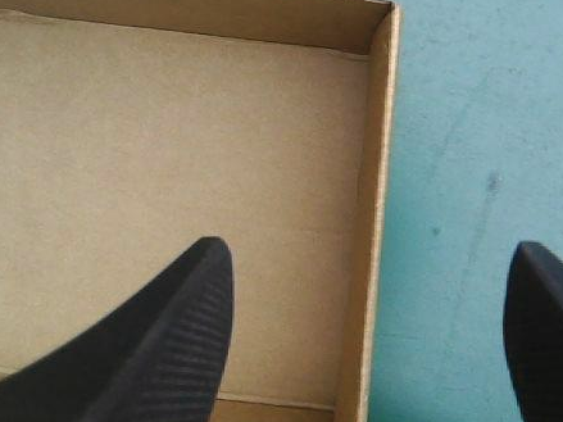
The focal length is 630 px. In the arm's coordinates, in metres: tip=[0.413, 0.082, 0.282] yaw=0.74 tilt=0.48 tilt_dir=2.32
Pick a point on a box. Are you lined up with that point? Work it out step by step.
Box: pixel (146, 108)
Where the gripper would land: (363, 228)
Error right in the image ≈ -0.109 m
Error up in the image ≈ 0.056 m
Image right, in the arm's axes = (cos(yaw), sin(yaw)) = (cos(0.74), sin(0.74)) = (0.738, 0.674)
Image up, in the arm's axes = (-sin(yaw), cos(yaw)) = (-0.674, 0.738)
Move = error right × image right + error up × image up = -0.109 × (0.738, 0.674) + 0.056 × (-0.674, 0.738) = (-0.118, -0.032) m
Goal = tip + move = (0.413, 0.082) + (-0.118, -0.032) = (0.295, 0.050) m
Length of the move = √((-0.118)² + (-0.032)²) = 0.122 m
Lined up (within 0.02 m)? 0.122 ≥ 0.02, so no
